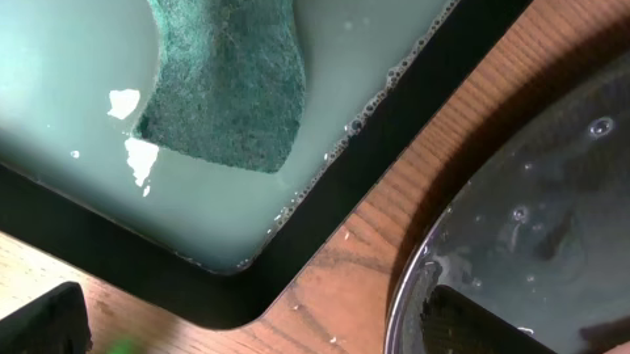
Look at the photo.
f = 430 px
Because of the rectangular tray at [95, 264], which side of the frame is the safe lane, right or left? Right
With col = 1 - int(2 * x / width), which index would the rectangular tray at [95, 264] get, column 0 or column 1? Column 1
